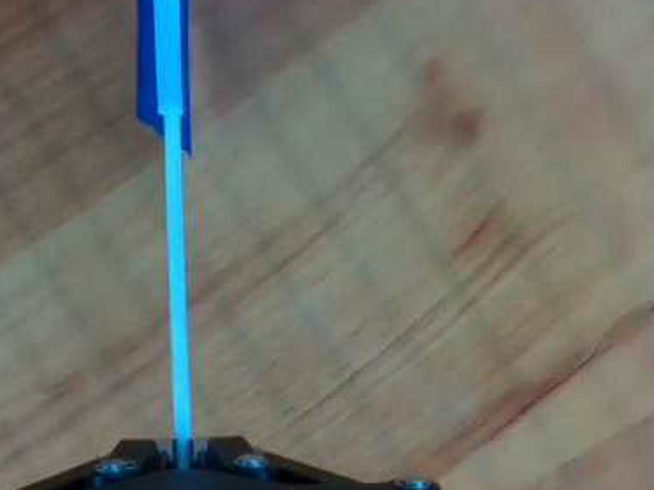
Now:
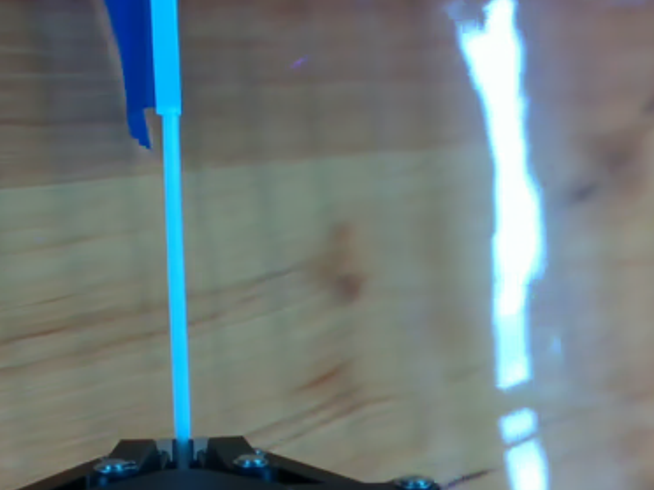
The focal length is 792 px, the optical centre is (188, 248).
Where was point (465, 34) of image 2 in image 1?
hidden
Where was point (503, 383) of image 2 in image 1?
hidden
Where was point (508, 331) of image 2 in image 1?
hidden
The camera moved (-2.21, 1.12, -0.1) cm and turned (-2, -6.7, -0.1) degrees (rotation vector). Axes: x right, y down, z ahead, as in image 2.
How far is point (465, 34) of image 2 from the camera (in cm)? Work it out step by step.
In image 1: hidden, so can't triangulate
Estimated depth: about 51.7 cm
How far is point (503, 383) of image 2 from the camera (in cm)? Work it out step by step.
In image 1: hidden, so can't triangulate
Estimated depth: about 52.2 cm
